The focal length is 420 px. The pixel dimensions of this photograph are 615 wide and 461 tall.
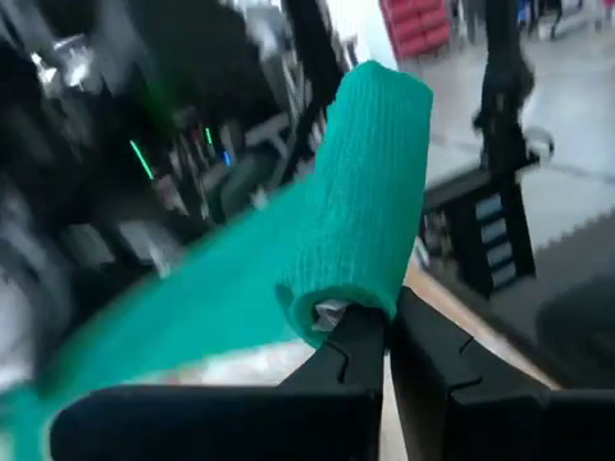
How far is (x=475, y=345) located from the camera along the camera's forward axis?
69 millimetres

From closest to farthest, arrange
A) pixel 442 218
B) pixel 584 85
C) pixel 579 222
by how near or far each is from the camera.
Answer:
pixel 442 218, pixel 579 222, pixel 584 85

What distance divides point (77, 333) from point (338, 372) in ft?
0.727

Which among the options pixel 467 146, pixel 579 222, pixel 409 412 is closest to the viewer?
pixel 409 412

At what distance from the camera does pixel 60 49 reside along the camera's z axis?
9.61 inches

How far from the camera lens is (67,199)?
237mm

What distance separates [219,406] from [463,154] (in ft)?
9.659

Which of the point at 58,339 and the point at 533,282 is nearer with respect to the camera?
the point at 58,339

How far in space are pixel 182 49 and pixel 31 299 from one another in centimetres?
15.7

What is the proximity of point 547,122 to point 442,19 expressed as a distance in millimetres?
2135

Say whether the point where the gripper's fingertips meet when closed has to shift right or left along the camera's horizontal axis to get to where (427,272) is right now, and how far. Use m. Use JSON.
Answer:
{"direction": "right", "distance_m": 0.127}

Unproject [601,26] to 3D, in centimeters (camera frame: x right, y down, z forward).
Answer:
(352.5, -245.9, 462.2)

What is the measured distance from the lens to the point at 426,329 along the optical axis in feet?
0.252

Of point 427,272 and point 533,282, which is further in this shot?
point 533,282

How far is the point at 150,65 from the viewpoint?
0.211 metres

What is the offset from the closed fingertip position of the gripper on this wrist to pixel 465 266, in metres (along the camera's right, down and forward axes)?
(0.233, 0.039, 0.536)

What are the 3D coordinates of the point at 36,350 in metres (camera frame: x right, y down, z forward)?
(-0.145, 0.065, 0.237)

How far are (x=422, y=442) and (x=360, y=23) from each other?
428.0 cm

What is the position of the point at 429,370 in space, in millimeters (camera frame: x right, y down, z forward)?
(21, 24, 69)

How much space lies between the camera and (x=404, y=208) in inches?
4.34

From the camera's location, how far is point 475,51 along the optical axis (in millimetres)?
4905

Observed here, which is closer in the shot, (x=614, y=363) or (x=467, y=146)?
(x=614, y=363)

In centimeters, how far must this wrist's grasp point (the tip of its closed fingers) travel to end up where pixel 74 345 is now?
19.9

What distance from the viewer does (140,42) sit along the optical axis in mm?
208

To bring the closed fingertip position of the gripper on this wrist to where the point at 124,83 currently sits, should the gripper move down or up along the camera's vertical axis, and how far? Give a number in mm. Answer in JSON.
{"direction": "up", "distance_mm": 96}

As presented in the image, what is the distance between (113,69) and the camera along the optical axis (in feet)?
0.739

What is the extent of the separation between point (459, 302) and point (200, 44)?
0.341 m
